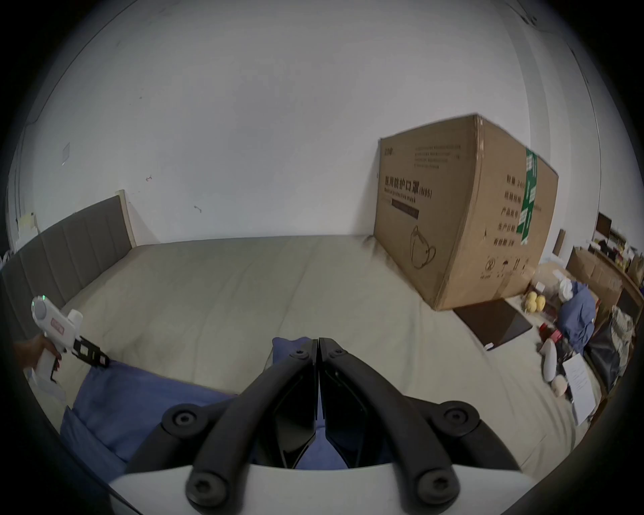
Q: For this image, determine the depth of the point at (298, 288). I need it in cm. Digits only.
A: 52.9
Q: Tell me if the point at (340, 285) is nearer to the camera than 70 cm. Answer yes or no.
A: Yes.
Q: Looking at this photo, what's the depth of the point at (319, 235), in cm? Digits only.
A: 93.0
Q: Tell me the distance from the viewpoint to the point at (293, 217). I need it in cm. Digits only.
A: 91.3
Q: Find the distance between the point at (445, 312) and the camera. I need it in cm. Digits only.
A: 43.3
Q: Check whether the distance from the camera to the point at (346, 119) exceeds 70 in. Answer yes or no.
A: No.
